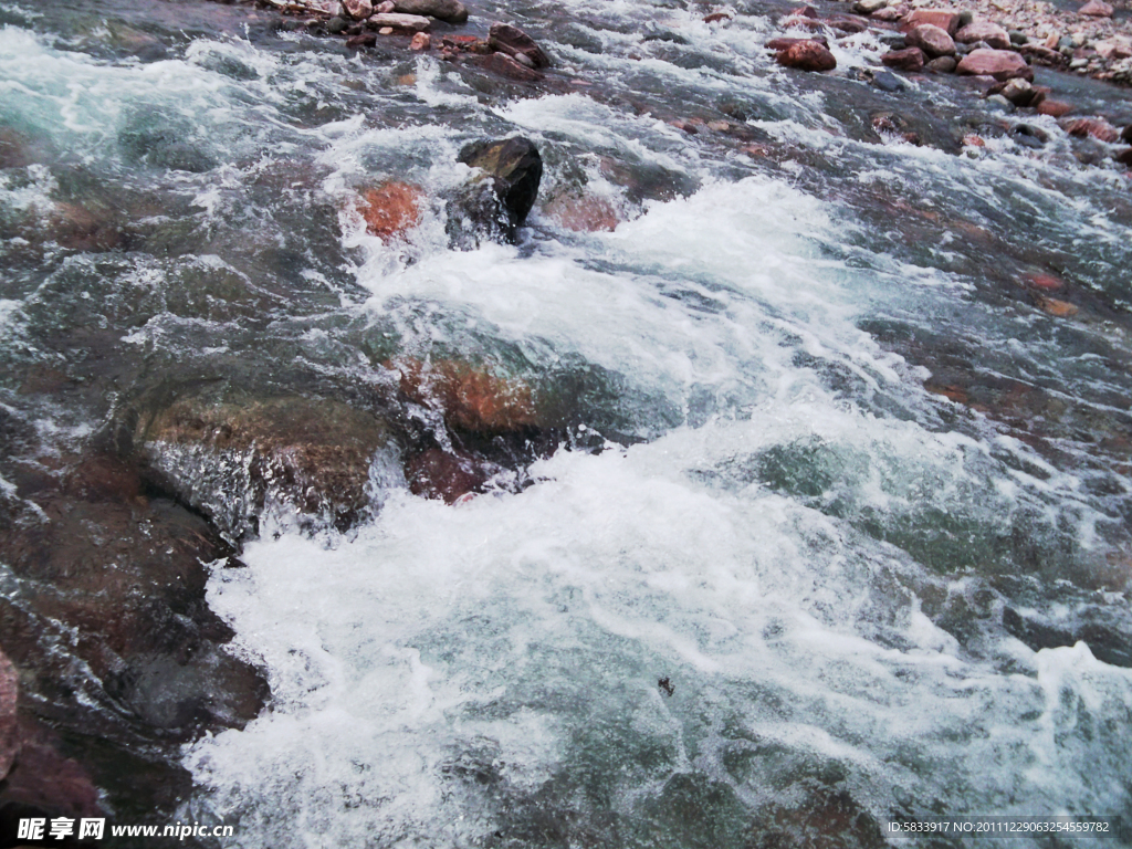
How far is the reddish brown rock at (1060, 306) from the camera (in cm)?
639.5
